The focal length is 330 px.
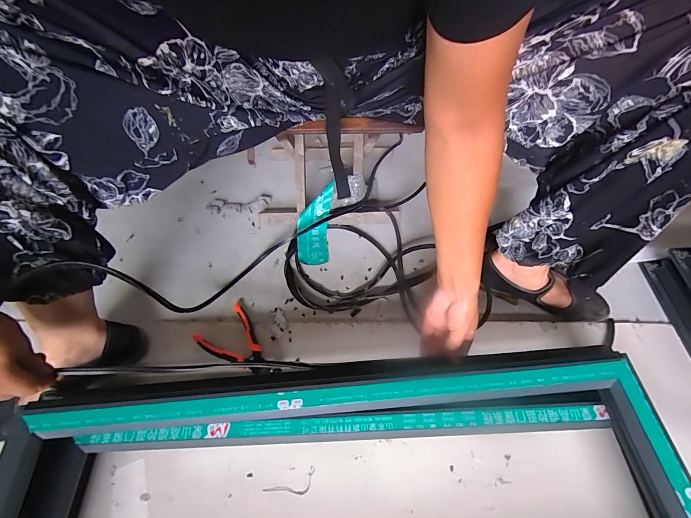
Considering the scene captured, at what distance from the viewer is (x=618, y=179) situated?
0.362m

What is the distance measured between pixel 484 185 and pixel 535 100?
0.100 metres

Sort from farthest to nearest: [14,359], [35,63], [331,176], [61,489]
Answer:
1. [331,176]
2. [61,489]
3. [14,359]
4. [35,63]

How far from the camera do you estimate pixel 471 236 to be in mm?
406

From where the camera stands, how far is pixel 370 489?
49.0 centimetres

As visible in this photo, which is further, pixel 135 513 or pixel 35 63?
pixel 135 513

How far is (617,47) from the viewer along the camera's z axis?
289mm

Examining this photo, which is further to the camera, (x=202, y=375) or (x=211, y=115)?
(x=202, y=375)

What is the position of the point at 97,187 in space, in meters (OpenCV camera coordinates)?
(-0.298, -0.086, 0.391)

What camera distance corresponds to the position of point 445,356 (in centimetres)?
50.6

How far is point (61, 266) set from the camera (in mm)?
398

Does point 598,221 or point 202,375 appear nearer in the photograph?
point 598,221

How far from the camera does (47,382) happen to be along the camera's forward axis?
38.5 cm

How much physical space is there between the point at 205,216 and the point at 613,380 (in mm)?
804

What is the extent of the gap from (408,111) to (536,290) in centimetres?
39.3

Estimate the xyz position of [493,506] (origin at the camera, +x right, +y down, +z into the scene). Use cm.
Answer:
(21.6, 36.3, 47.7)

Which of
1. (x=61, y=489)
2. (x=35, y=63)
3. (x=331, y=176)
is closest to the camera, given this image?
(x=35, y=63)

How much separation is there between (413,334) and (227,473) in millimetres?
373

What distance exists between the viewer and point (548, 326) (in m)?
0.608

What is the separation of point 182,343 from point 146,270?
0.186m

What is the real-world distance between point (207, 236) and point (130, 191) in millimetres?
328

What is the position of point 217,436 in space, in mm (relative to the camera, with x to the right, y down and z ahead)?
(-184, 254, 467)

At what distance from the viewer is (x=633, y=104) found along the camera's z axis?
1.034ft
